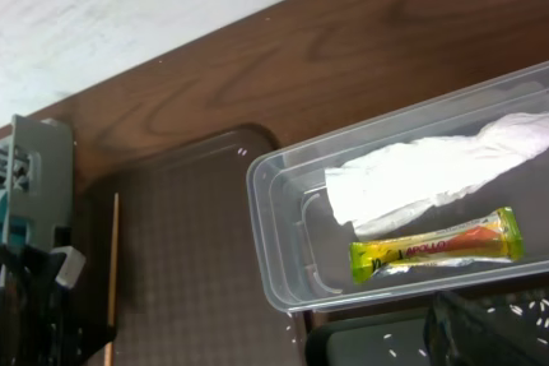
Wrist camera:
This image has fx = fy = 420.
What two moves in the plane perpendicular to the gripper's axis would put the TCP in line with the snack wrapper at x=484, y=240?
21.7 centimetres to the right, 11.6 centimetres down
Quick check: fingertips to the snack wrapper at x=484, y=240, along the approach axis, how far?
21.2 centimetres
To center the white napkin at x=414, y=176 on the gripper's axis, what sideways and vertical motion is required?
17.3 centimetres to the right, 8.2 centimetres down
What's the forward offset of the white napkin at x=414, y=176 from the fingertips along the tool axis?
26.1 centimetres
